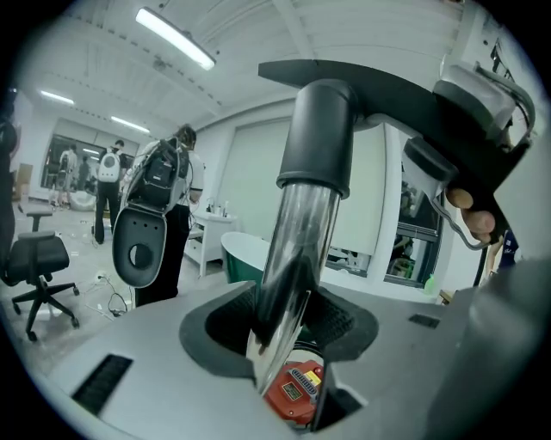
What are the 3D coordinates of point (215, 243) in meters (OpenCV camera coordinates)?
(-0.804, 0.332, 1.578)

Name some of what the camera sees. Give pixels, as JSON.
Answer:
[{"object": "shiny chrome wand tube", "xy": [297, 250]}]

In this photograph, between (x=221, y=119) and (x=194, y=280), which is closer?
(x=194, y=280)

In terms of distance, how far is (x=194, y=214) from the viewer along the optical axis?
154.8 centimetres

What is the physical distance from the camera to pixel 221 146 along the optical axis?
219.8cm

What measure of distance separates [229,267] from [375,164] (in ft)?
6.21

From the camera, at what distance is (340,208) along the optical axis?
4.741ft

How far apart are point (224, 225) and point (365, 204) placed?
177.3 centimetres

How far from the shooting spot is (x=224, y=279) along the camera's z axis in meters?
1.52

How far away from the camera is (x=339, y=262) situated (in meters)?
1.63

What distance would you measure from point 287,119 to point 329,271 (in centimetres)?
229.0

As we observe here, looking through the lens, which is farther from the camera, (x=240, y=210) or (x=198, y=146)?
(x=198, y=146)

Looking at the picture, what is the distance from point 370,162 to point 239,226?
6.499ft

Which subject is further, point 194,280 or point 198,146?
point 198,146

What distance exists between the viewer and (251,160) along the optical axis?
2.06m

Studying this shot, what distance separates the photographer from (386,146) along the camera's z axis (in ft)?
3.99

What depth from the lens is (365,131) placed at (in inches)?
52.68

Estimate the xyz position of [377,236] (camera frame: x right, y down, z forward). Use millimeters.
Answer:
(1115, 209, 1240)
